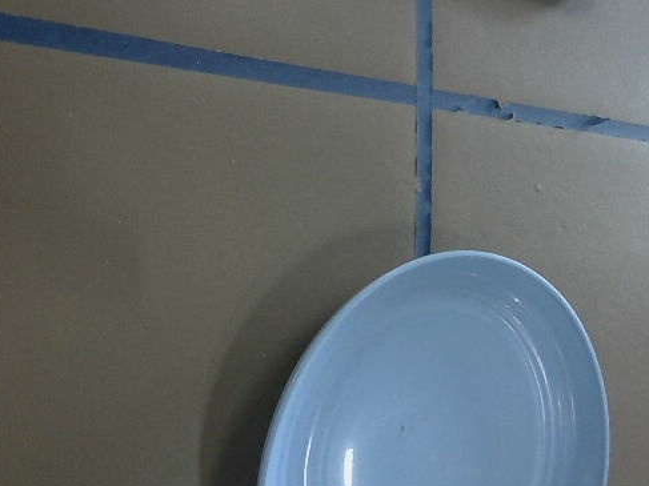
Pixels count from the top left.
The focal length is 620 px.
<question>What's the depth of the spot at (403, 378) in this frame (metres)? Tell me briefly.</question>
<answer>About 0.291 meters.</answer>
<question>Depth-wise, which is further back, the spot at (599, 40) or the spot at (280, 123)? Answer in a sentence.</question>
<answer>The spot at (599, 40) is more distant.</answer>
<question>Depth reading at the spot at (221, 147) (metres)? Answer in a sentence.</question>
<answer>The depth is 0.254 meters.</answer>
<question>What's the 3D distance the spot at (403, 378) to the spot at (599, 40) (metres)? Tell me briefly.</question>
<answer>Roughly 0.239 meters.</answer>
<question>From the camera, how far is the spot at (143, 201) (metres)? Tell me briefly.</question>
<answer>About 0.240 meters from the camera.</answer>
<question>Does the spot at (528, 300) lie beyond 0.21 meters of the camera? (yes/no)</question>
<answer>yes</answer>
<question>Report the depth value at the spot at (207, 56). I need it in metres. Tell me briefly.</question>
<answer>Approximately 0.251 meters.</answer>
